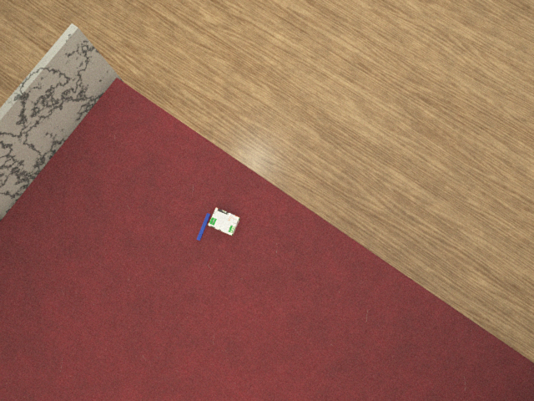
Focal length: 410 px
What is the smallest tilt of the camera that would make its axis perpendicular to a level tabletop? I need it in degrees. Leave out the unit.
11
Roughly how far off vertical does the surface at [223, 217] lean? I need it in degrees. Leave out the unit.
90
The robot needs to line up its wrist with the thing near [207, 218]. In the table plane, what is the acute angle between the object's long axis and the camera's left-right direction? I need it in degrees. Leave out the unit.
70
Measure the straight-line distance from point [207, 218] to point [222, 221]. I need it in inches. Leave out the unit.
2
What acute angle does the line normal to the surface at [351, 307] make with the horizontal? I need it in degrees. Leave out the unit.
90
